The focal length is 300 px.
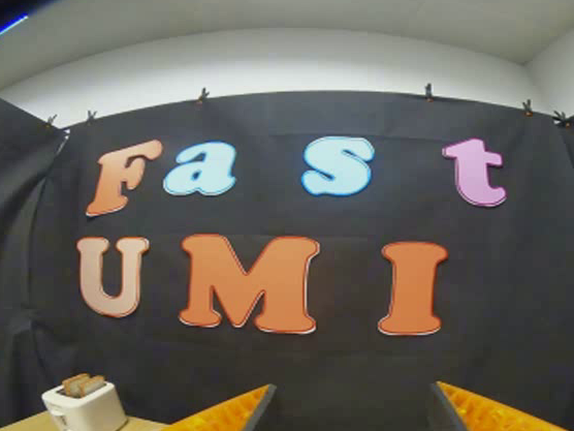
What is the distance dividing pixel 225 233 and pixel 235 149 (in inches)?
8.22

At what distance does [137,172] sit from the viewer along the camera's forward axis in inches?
29.20

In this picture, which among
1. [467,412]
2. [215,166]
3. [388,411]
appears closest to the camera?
[467,412]

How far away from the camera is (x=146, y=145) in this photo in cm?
75.6

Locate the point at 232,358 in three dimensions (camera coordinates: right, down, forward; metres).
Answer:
(-0.129, 0.306, 0.583)

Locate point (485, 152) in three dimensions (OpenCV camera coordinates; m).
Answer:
(0.466, -0.194, 0.585)

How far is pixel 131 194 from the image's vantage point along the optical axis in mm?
727

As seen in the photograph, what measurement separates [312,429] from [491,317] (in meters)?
0.496

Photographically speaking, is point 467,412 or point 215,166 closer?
point 467,412

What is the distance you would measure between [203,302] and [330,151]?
1.451 ft

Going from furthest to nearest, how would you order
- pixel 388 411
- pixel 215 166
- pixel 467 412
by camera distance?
pixel 215 166 > pixel 388 411 > pixel 467 412

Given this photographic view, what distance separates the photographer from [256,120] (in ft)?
2.327

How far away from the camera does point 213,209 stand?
2.195 feet

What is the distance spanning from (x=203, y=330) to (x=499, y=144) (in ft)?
2.802

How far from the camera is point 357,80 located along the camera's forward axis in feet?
2.427

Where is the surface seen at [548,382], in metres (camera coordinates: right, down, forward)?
(0.675, 0.379, 0.419)

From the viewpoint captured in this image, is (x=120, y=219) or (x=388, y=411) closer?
(x=388, y=411)

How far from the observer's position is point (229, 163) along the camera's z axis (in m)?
0.692

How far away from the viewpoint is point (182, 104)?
773 mm

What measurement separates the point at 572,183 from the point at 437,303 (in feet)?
1.824

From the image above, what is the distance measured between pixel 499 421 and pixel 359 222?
21.40 inches

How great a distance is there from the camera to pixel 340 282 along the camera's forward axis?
0.583 meters
